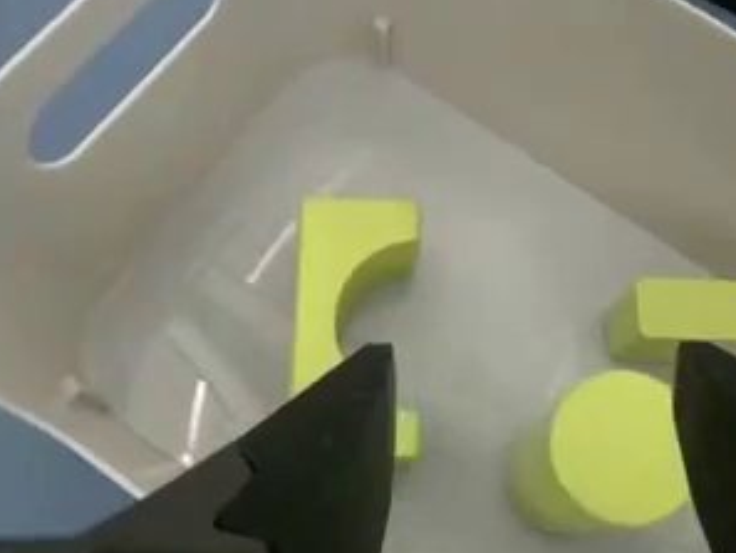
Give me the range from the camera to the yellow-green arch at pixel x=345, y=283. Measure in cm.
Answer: 18.3 centimeters
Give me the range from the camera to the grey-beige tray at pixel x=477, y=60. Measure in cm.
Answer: 20.5 centimeters
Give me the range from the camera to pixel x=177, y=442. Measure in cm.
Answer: 20.3 centimeters
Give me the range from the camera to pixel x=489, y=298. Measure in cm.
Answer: 21.4 centimeters
